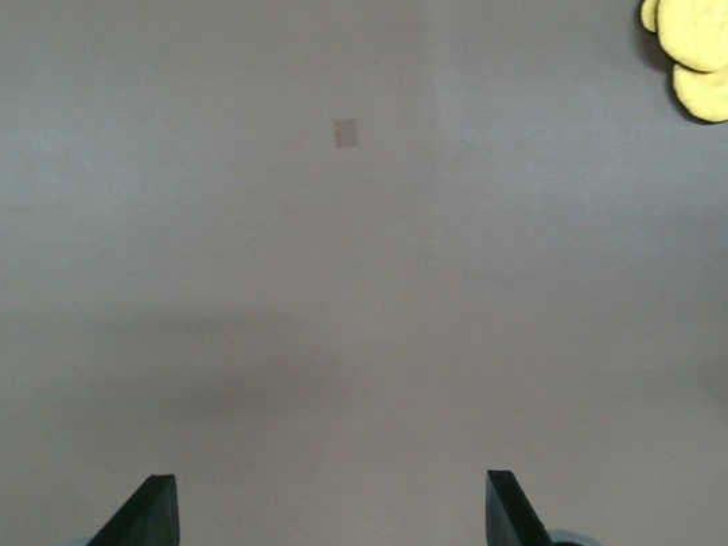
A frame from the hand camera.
What's the range from the camera to the table located at (333, 523) in meters? Answer: 0.621 meters
What's the depth of the spot at pixel (224, 490) in this frame in meters? Answer: 0.624 meters
Find the depth of the spot at pixel (662, 120). (in meters) Answer: 0.554 meters
What's the distance to the spot at pixel (498, 174) from the camera position in meters? Answer: 0.568 meters
Quick one: depth of the spot at pixel (606, 183) in meters? Answer: 0.564 meters
Quick one: depth of the spot at pixel (264, 375) in meters? Answer: 0.605 meters
depth of the spot at pixel (517, 424)
(in meters) Answer: 0.597 meters
